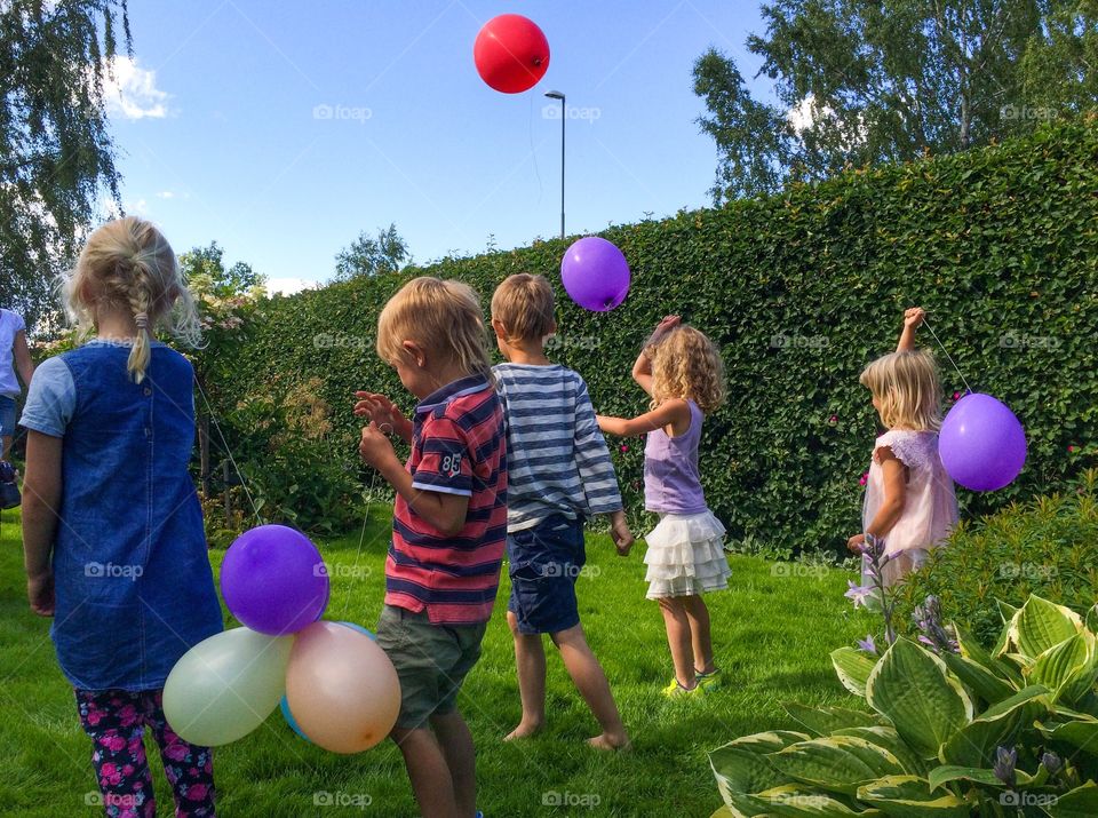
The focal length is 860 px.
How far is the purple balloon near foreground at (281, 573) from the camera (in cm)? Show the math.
Edge pixels: (275, 524), (275, 636)
Physical span ≈ 26.2 cm
Apparent span = 636 - 524 = 112 px
Distance from the camera = focal length * physical span / apparent span = 860 * 26.2 / 112 = 201.2 cm
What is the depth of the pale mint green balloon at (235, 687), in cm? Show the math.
Edge pixels: (163, 688), (284, 688)
Physical span ≈ 28.6 cm
Apparent span = 284 - 163 = 121 px
Distance from the camera = focal length * physical span / apparent span = 860 * 28.6 / 121 = 203.3 cm
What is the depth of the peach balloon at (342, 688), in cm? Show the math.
Edge pixels: (344, 625), (345, 755)
Physical span ≈ 30.0 cm
Apparent span = sqrt((345 - 344)^2 + (755 - 625)^2) = 130 px
Distance from the camera = focal length * physical span / apparent span = 860 * 30.0 / 130 = 198.5 cm
